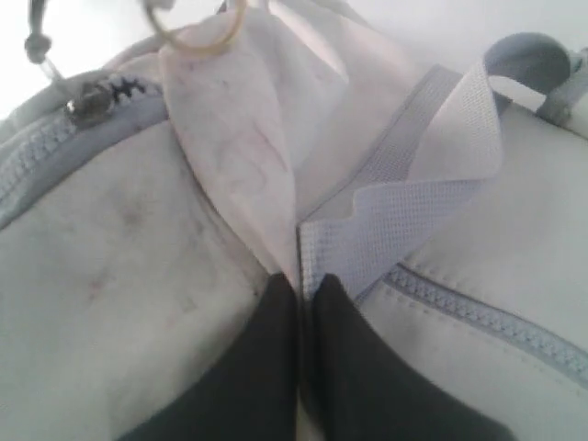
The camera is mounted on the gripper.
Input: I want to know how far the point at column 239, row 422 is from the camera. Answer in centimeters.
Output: Close to 6.1 cm.
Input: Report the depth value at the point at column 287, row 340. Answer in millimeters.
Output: It's about 85 mm away.
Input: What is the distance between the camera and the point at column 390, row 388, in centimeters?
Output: Looks like 7.0 cm.
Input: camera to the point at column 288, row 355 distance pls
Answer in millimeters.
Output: The point at column 288, row 355 sits about 80 mm away.
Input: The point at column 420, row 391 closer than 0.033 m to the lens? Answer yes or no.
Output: no
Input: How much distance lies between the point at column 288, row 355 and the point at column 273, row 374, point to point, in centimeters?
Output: It comes to 0.7 cm.
